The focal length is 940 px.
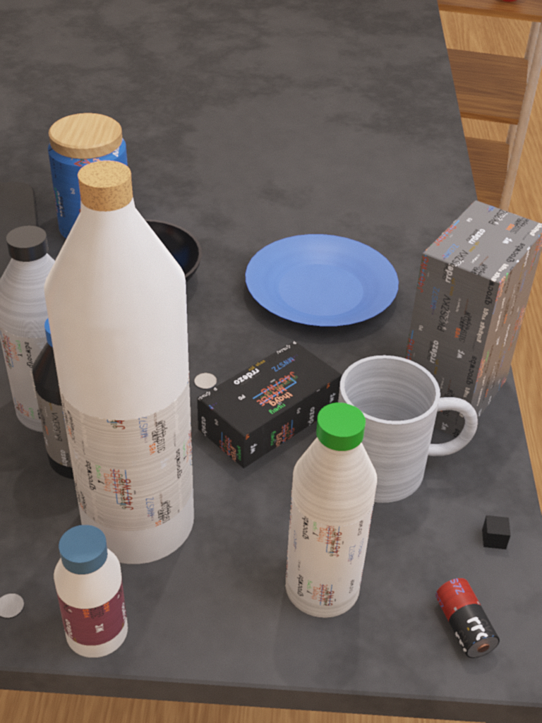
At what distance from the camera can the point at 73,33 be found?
4.736 feet

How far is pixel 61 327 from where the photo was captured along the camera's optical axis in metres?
0.573

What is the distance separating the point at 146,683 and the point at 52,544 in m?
0.139

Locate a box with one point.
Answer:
[473, 306]

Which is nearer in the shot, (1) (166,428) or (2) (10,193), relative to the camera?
(1) (166,428)

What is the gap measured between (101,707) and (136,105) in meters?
0.827

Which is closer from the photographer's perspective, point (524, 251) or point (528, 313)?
point (524, 251)

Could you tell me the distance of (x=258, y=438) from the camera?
779mm

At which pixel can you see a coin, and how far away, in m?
[10, 606], 0.679 m

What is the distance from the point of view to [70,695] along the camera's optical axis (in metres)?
1.307

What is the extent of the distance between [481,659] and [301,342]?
14.16 inches

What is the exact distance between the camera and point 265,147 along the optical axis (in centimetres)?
119.6

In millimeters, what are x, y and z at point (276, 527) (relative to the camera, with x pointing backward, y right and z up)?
(-742, 5, -132)

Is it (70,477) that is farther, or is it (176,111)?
(176,111)

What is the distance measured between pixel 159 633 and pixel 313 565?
12.4 cm

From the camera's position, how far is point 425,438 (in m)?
0.733

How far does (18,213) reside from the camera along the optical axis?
1.048 meters

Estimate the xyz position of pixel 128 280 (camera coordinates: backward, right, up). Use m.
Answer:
(-0.554, -0.084, 0.048)

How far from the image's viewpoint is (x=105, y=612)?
62.3 cm
